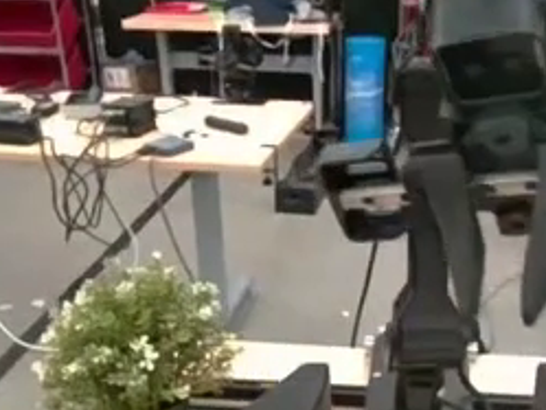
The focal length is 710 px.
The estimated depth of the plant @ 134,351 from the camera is 2.3 ft.
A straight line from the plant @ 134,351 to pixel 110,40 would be 16.3 ft long.
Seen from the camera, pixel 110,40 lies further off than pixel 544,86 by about 16.6 ft.
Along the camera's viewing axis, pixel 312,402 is 0.3 ft out.
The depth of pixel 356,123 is 15.2 ft.
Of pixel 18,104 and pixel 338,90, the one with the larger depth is pixel 338,90.
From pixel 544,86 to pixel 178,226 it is 10.6 ft.
